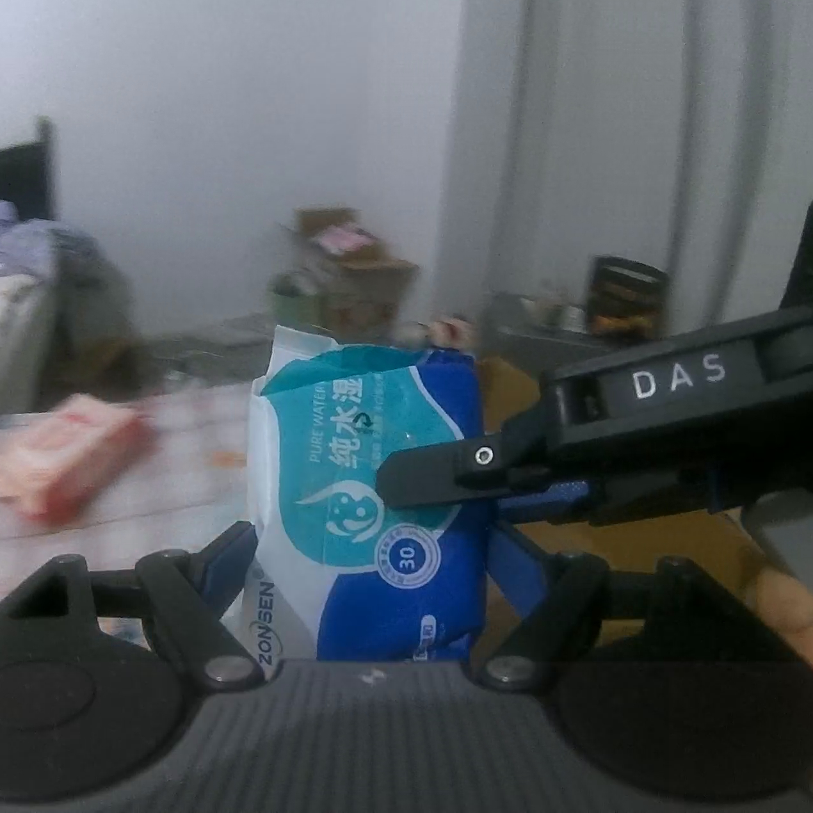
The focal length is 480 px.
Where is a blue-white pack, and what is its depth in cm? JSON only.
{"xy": [347, 577], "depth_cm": 13.1}
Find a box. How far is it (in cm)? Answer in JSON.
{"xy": [365, 285], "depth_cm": 173.1}
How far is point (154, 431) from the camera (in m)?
0.551
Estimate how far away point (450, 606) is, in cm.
13.1
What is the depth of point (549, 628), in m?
0.069
